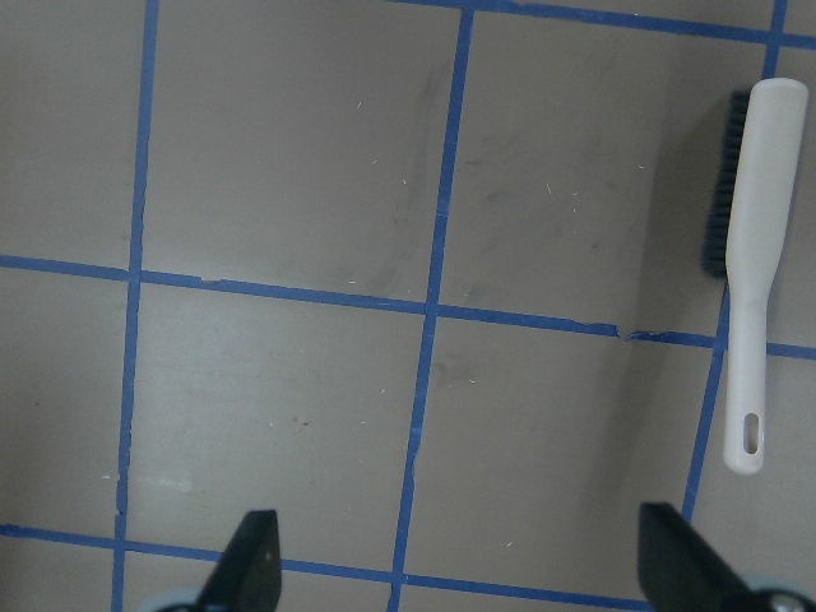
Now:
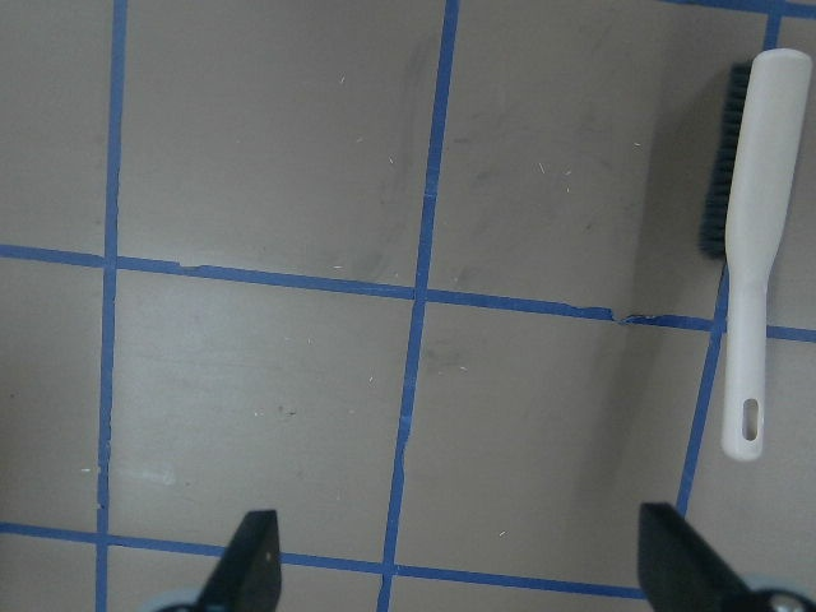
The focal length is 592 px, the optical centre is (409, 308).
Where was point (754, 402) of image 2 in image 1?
[754, 416]
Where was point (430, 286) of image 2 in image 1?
[441, 301]
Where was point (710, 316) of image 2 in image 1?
[713, 333]
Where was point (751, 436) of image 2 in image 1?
[752, 450]
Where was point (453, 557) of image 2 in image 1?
[461, 567]
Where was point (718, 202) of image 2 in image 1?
[719, 223]
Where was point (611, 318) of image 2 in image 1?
[616, 334]
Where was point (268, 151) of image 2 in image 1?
[287, 171]
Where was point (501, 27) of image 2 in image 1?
[511, 56]
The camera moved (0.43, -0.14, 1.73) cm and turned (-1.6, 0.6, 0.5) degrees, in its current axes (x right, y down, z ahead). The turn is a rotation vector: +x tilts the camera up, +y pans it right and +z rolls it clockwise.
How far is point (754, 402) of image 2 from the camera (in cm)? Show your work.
In image 1: (754, 416)
Lens distortion: small
Without the rotation = (754, 416) rotated by (1.6, -0.6, -0.5) degrees = (745, 395)
Shift in x = 745 - 754 = -9 px, too small to triangulate
Depth by eye ≈ 39.3 cm
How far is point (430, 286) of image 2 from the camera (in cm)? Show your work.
In image 1: (441, 301)
Lens distortion: small
Without the rotation = (441, 301) rotated by (1.6, -0.6, -0.5) degrees = (435, 284)
Shift in x = 435 - 430 = 5 px, too small to triangulate
Depth by eye ≈ 46.4 cm
